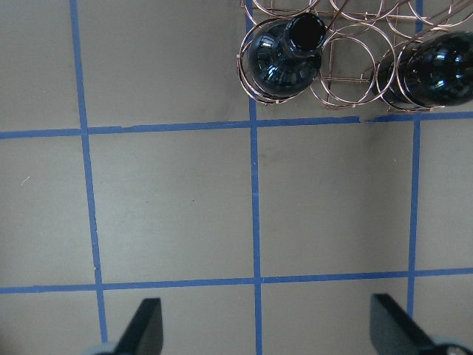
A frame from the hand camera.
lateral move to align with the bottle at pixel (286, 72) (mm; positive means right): 31
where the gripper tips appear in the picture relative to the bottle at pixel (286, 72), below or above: below
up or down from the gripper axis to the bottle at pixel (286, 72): up
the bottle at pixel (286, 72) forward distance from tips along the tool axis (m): 0.161
